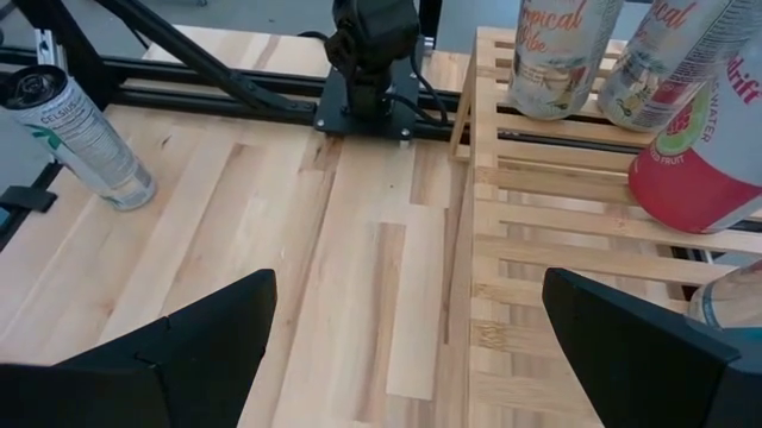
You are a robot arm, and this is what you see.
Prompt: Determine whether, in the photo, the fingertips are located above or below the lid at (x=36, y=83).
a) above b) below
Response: b

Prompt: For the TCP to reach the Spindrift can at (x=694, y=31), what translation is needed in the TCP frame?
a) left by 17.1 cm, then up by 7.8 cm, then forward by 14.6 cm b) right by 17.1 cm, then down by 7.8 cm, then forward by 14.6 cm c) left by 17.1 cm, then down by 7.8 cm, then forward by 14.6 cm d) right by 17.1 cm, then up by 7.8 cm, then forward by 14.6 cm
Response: d

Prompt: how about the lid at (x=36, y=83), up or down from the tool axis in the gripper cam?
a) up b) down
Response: a

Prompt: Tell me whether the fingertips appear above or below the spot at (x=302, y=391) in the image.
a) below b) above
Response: b

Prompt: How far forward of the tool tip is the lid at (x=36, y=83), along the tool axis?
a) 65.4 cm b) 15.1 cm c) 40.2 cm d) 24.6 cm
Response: d

